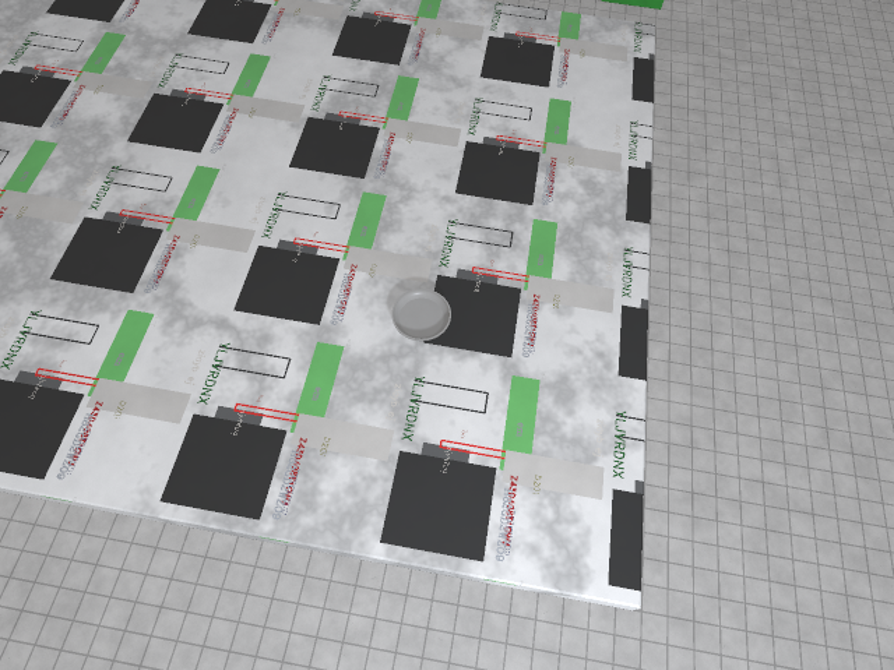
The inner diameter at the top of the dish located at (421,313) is 6 cm.
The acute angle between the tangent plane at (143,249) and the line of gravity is 90 deg.
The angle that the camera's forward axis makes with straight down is 28 deg.
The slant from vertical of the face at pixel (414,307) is 89 deg.
